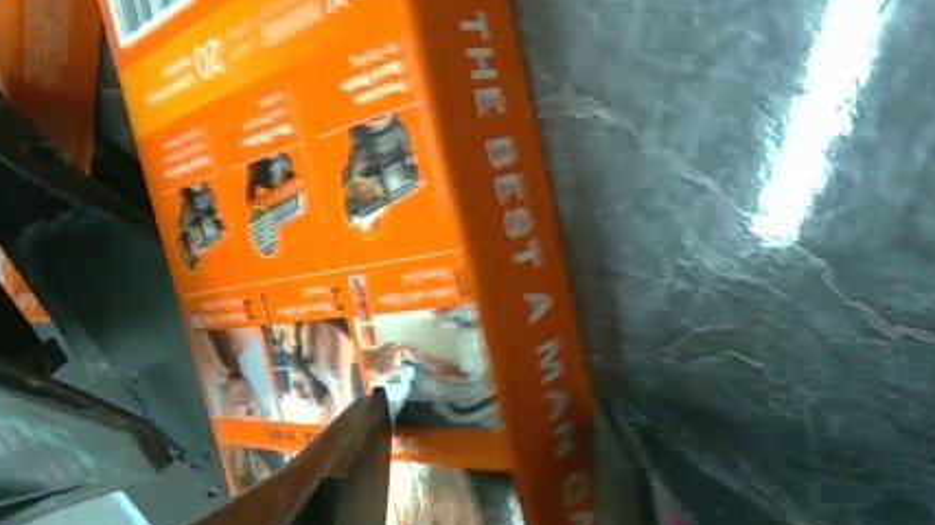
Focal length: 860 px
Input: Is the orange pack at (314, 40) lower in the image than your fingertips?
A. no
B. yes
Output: A.
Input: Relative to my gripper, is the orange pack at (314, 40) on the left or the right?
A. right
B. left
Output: B.
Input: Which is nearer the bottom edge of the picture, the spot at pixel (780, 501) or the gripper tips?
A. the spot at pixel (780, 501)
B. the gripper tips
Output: A.
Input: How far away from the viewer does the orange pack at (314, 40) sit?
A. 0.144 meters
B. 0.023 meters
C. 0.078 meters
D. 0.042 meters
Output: A.
